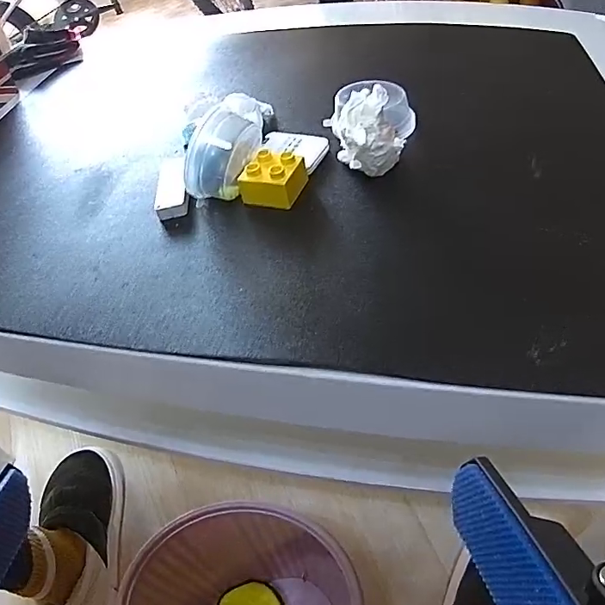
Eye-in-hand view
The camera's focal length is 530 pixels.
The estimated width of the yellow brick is 0.039 meters.
